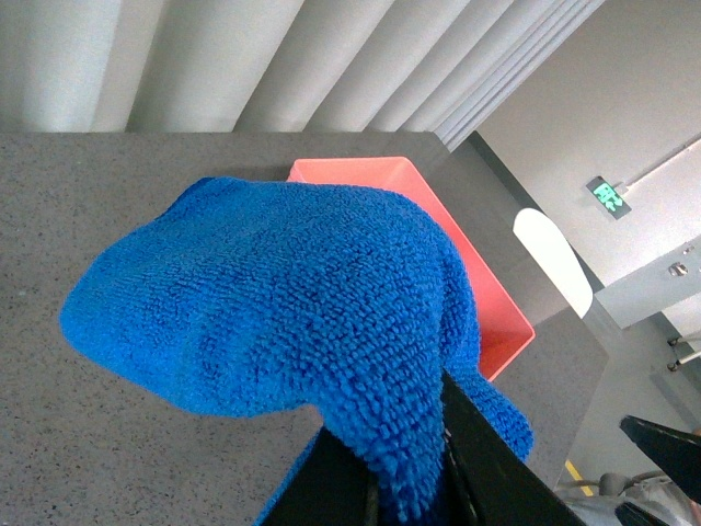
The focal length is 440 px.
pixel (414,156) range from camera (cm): 101
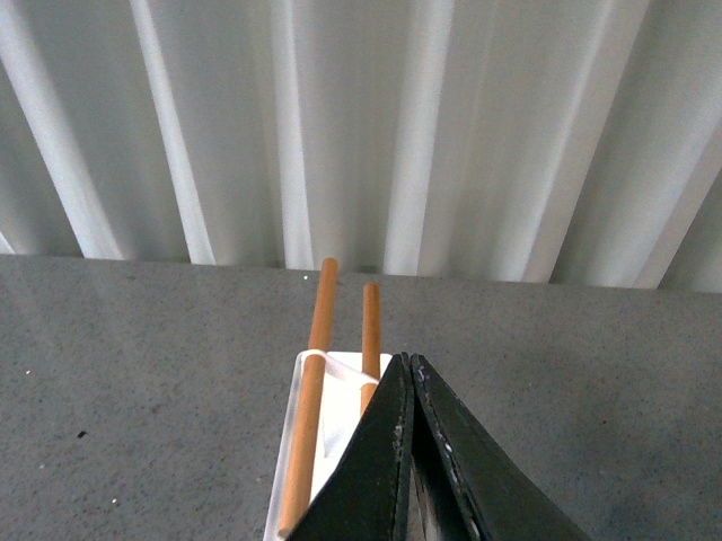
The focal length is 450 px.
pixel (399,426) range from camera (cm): 7
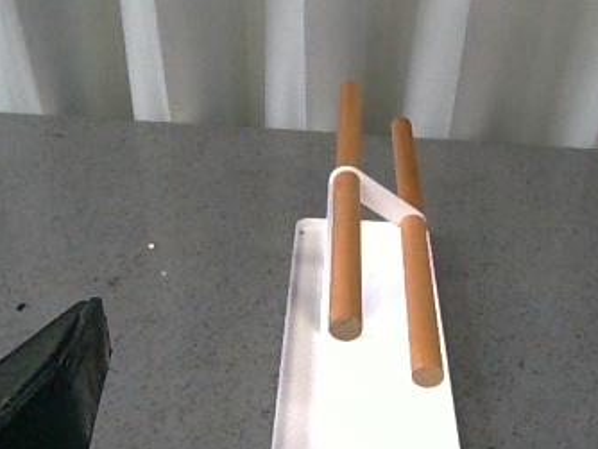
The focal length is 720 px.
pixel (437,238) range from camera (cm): 60
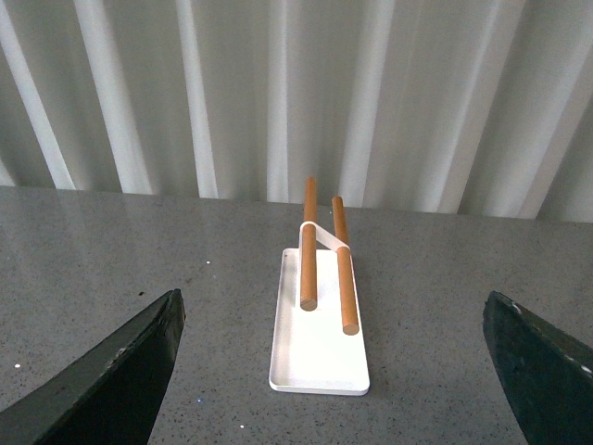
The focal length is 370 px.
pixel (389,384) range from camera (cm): 40
